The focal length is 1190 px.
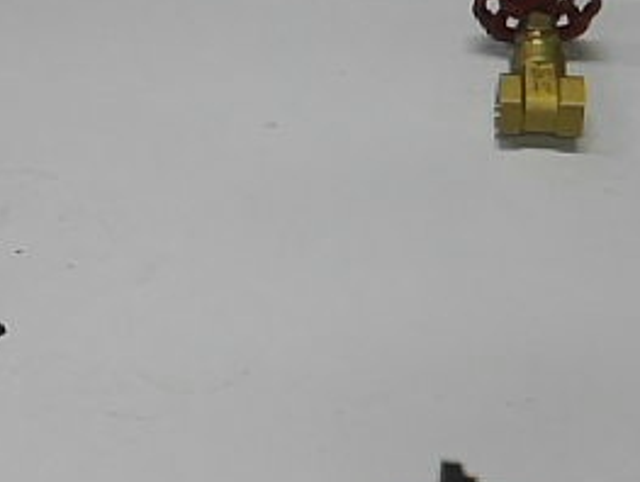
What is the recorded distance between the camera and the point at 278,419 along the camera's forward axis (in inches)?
15.00

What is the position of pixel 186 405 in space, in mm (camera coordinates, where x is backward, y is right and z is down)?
(-386, -43, 53)

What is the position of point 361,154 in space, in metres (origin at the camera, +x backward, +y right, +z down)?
(-0.465, 0.016, -0.033)

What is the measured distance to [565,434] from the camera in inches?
14.67

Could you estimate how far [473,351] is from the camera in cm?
39.7

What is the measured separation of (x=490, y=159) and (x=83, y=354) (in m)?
0.17

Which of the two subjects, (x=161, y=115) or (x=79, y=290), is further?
(x=161, y=115)

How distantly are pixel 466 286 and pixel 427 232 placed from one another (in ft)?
0.10

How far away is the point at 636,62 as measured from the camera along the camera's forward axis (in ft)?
1.64

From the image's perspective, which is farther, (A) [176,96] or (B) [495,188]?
(A) [176,96]

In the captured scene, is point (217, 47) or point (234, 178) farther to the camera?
point (217, 47)

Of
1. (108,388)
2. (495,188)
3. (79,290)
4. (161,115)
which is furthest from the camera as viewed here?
(161,115)

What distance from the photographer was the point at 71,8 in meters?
0.53

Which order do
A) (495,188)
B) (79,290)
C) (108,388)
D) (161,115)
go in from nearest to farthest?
1. (108,388)
2. (79,290)
3. (495,188)
4. (161,115)

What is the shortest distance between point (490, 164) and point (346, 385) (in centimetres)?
11.9

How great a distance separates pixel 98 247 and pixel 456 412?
0.14m

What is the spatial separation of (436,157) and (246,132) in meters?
0.07

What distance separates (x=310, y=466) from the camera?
369 millimetres

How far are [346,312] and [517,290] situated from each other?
61 mm

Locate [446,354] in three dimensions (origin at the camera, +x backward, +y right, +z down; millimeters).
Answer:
(-397, 42, 38)

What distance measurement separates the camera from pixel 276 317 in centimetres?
41.0

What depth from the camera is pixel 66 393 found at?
390mm

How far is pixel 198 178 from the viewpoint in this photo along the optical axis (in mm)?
457
